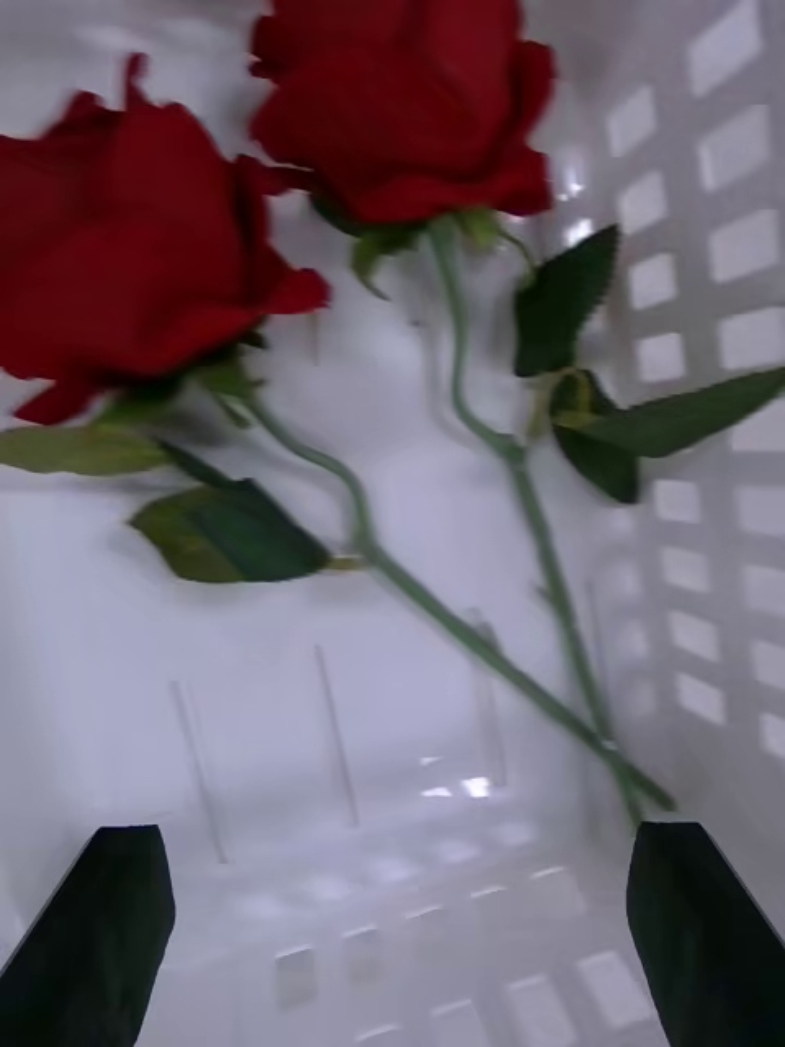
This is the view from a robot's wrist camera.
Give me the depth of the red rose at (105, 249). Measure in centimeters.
14.1 cm.
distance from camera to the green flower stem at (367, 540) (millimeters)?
226 mm.
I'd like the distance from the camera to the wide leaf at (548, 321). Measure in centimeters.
21.9 cm.
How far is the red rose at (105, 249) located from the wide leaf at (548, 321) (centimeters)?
14.2 cm.
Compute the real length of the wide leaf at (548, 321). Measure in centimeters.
4.9 cm.
